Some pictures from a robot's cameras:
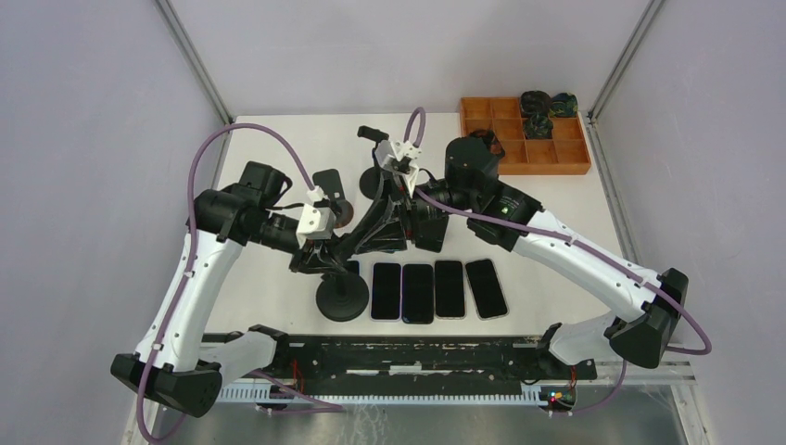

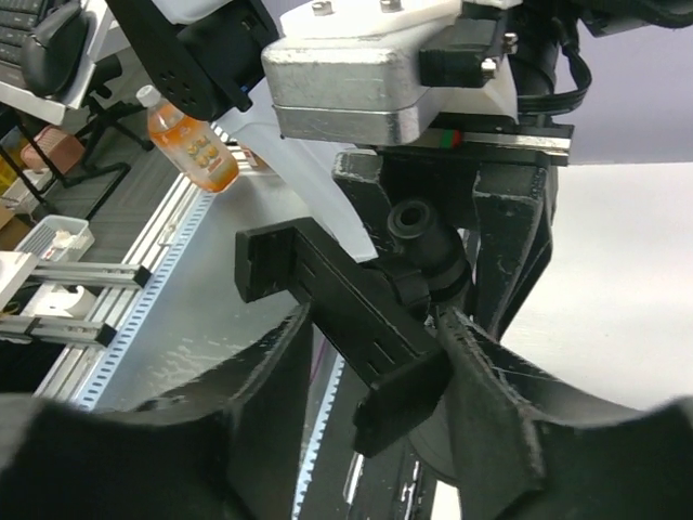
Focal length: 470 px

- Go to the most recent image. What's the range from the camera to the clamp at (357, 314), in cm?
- 13.7cm
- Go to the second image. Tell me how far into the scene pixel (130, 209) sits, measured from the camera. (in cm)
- 234.1cm
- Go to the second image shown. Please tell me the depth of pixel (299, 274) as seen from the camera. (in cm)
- 15.6cm
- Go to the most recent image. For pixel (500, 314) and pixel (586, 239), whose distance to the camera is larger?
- Pixel (586, 239)
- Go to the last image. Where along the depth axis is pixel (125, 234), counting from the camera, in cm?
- 223.6cm
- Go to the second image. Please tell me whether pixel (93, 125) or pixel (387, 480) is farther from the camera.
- Pixel (93, 125)
